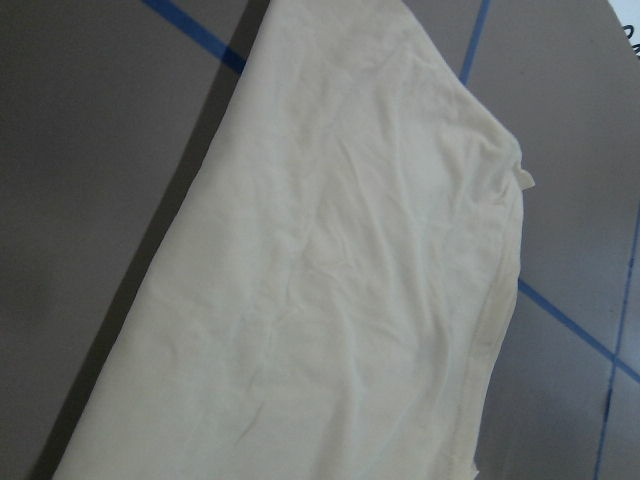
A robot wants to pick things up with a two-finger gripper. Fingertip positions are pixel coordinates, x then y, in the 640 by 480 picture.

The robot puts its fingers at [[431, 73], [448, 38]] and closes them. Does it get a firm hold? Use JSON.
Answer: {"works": false, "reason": "slips"}

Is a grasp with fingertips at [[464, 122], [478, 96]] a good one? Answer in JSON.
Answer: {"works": true}

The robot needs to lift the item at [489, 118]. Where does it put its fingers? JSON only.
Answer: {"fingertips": [[481, 137], [492, 111]]}

